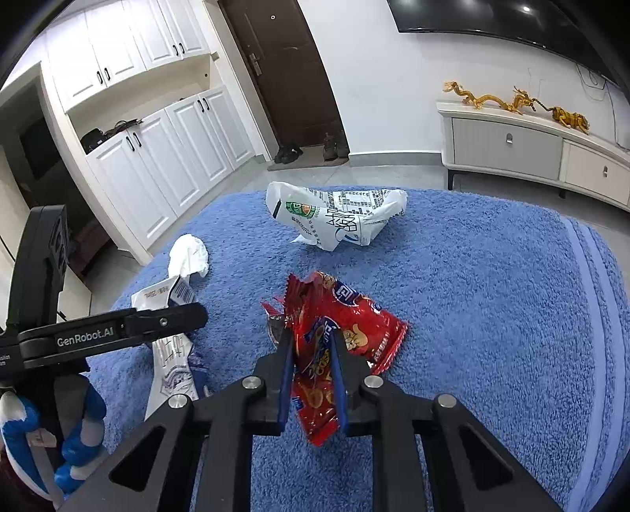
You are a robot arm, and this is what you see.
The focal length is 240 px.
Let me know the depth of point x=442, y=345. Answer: About 0.119 m.
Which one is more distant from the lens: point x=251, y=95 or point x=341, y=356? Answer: Point x=251, y=95.
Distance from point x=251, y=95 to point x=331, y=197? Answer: About 2.291 m.
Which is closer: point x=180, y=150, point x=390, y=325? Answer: Point x=390, y=325.
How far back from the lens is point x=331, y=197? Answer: About 0.211 m.
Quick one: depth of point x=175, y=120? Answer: About 1.371 m.
